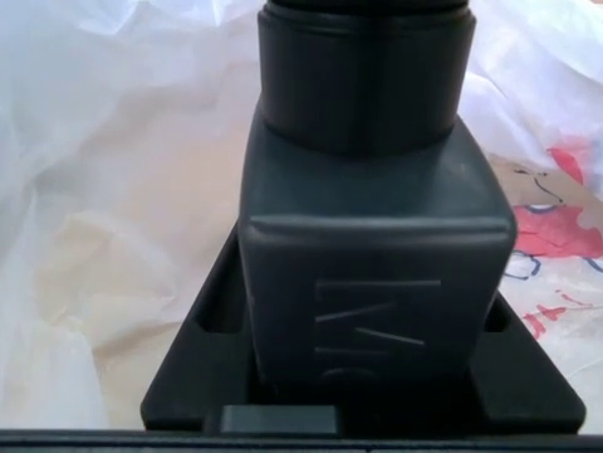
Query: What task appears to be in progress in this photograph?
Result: Grasping a dark bottle
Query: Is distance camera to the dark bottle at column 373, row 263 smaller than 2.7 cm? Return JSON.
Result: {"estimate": false}
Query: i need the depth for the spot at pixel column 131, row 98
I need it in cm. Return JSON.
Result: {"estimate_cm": 15.2}
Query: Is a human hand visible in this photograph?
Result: No, there is no human hand visible.
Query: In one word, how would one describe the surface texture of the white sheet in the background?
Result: Wrinkled
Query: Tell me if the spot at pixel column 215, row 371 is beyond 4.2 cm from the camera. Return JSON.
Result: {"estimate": true}
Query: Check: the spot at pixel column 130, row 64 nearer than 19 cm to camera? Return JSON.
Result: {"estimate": true}
